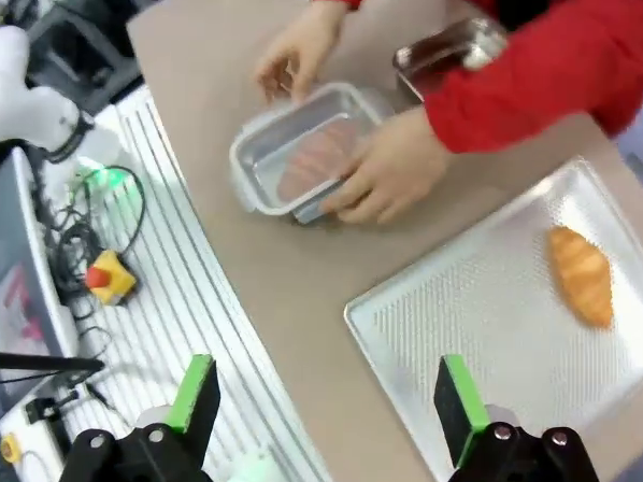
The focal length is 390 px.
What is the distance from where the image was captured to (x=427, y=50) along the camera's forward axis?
0.54m

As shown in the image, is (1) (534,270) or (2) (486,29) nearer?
(1) (534,270)

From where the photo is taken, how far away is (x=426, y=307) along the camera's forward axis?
1.503 feet

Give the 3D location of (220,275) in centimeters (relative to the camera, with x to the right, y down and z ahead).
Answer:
(-17.6, 6.1, 66.6)

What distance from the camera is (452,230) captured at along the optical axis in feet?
1.57

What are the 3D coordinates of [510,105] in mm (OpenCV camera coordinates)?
(180, -131, 328)

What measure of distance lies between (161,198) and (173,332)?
10.51 inches

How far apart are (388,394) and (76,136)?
0.72 metres

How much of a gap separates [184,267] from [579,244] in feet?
2.07

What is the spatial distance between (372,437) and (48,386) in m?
0.67

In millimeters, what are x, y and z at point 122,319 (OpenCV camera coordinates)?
(-388, 148, 678)

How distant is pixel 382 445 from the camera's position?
1.380 ft

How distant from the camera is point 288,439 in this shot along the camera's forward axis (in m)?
0.57

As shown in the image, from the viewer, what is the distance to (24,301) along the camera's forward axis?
65.4cm

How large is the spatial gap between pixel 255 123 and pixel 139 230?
372 mm

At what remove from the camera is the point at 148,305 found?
67.5 cm

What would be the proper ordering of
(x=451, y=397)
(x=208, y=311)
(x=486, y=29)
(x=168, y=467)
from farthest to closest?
(x=208, y=311), (x=486, y=29), (x=451, y=397), (x=168, y=467)

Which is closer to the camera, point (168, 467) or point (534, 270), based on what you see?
point (168, 467)

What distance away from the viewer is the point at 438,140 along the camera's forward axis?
1.245 feet

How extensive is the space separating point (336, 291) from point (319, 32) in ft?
1.07

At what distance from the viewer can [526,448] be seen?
0.08m

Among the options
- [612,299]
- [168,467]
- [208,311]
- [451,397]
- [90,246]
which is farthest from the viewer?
[90,246]

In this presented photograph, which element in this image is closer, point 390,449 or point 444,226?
point 390,449
